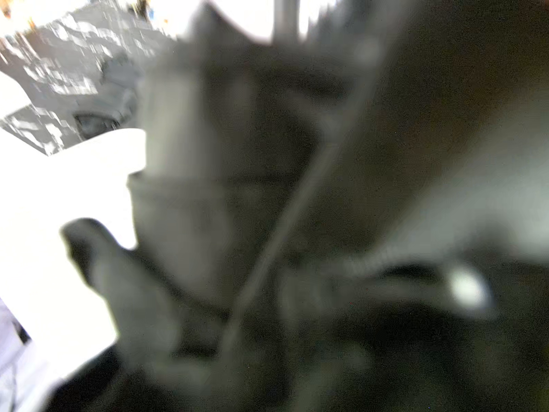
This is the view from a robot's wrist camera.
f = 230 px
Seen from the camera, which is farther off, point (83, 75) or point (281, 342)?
Point (83, 75)

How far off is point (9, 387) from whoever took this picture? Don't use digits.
Nineteen centimetres

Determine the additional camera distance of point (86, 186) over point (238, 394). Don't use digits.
Fifteen centimetres

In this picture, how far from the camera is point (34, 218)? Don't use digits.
Nineteen centimetres

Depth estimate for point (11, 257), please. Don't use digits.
Eighteen centimetres

